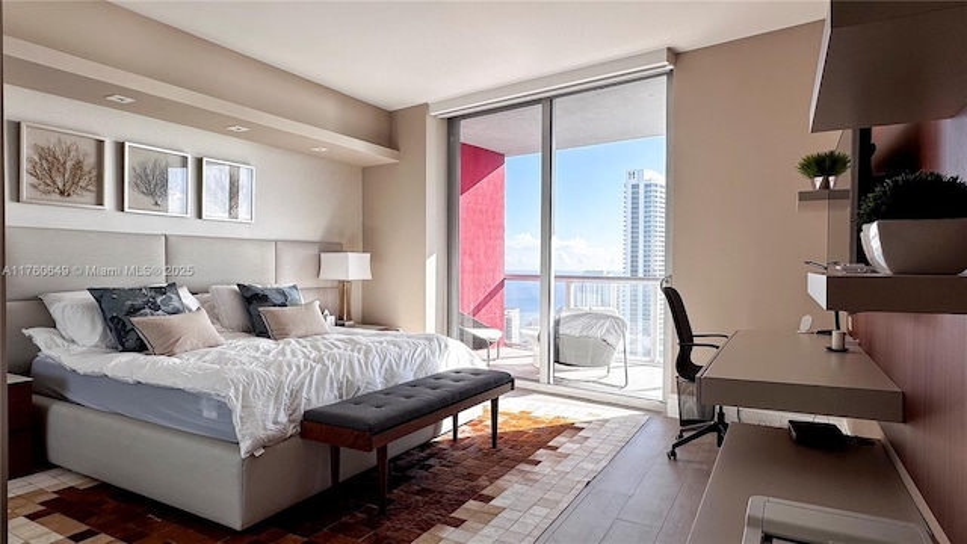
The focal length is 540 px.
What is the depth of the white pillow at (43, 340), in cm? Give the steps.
Edges: (21, 330), (72, 345)
Actual span ~ 31.5 cm
Span in the image = sqrt((72 - 21)**2 + (345 - 330)**2) = 53 px
Depth = focal length * actual span / span in the image = 540 * 31.5 / 53 = 320.9 cm
